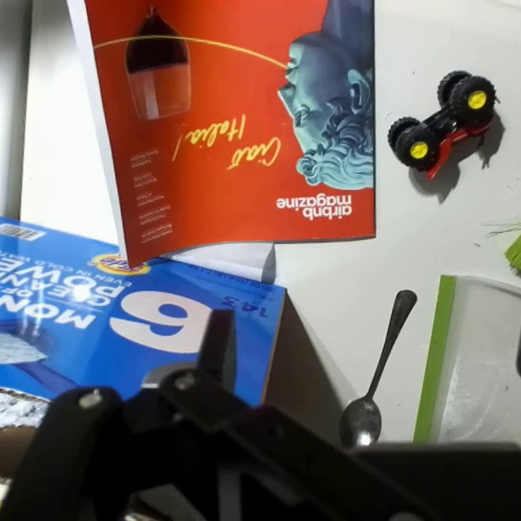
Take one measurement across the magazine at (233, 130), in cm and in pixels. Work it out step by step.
True size ≈ 21.9 cm
Endpoints: (96, 132), (374, 129)
Apparent size = √((374 - 96)² + (132 - 129)²) = 278 px
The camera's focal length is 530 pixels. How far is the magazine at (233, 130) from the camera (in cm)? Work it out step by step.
Distance from the camera = focal length × true size / apparent size = 530 × 21.9 / 278 = 41.8 cm
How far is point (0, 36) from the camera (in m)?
0.452
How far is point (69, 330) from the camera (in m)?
0.348
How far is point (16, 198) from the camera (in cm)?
50.6
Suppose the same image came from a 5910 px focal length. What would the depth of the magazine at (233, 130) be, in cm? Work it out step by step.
Distance from the camera = focal length × true size / apparent size = 5910 × 21.9 / 278 = 465.6 cm
